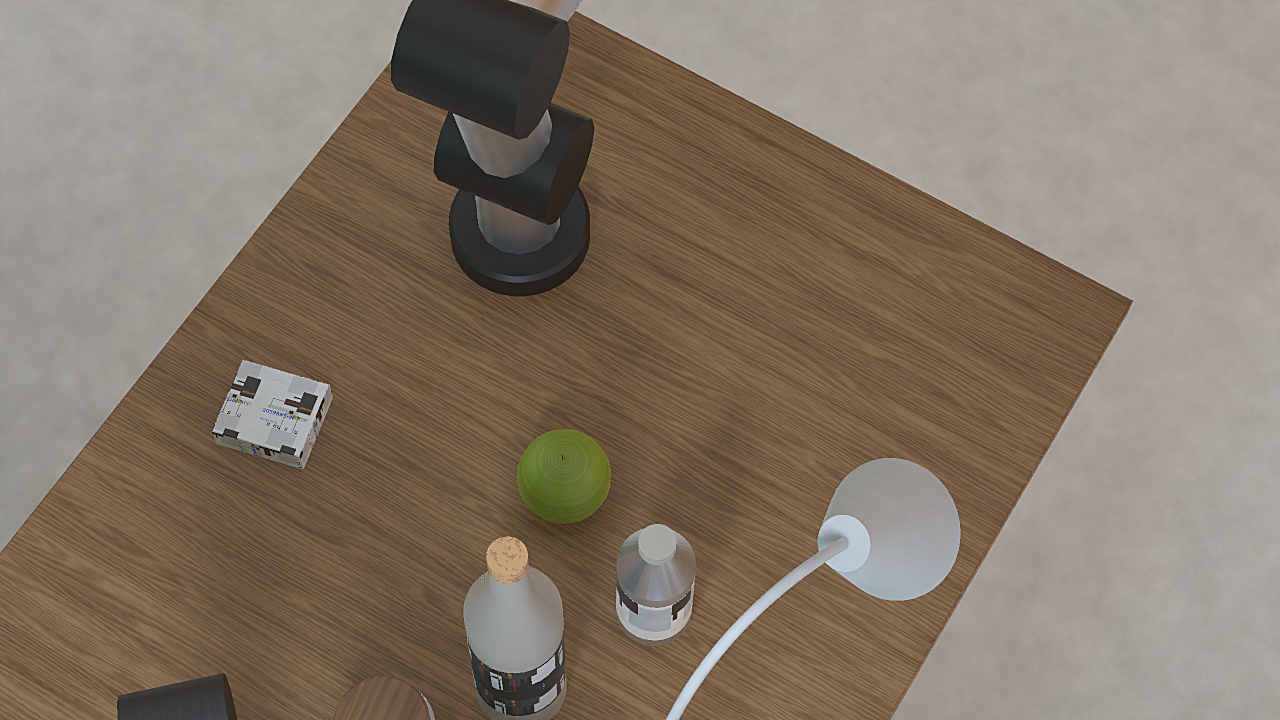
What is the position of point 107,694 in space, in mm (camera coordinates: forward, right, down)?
(1879, -444, 279)

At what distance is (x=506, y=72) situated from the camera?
168.9cm

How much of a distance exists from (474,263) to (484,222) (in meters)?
0.042

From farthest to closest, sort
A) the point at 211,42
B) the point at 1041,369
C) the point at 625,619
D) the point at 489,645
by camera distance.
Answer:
the point at 211,42 > the point at 1041,369 > the point at 625,619 > the point at 489,645

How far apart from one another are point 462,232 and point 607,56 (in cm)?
25.3

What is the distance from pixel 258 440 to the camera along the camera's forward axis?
1.953m

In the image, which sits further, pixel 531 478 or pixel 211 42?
pixel 211 42

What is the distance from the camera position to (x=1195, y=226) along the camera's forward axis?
3.057 meters

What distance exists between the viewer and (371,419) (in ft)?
6.541

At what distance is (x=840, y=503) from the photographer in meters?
1.594

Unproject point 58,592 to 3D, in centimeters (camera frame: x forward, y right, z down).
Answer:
(191.8, -49.5, 19.8)

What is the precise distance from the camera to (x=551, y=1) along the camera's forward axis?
175.3 centimetres

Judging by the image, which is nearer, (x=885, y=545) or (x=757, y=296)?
(x=885, y=545)

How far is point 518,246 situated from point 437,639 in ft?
1.185

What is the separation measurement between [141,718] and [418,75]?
54.5 centimetres

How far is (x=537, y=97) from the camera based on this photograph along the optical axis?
68.44 inches

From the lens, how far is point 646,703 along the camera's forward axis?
188.2 cm
